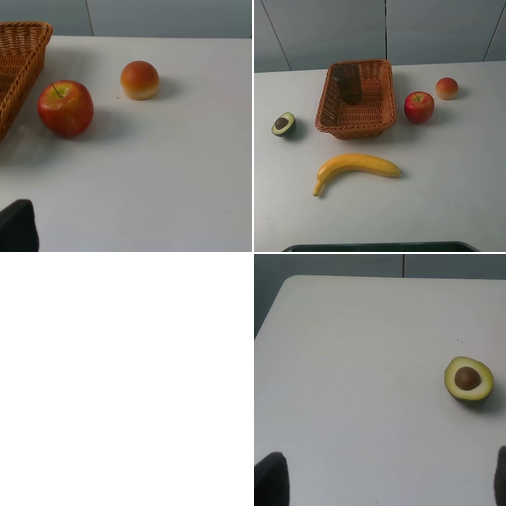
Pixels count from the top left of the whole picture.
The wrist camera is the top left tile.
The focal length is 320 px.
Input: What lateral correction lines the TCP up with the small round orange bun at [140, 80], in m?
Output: left 0.013 meters
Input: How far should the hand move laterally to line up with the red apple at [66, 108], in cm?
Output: left 11.6 centimeters
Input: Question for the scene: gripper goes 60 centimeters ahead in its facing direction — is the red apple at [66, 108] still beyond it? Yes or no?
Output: no
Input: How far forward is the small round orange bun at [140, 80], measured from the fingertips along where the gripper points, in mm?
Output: 408 millimeters
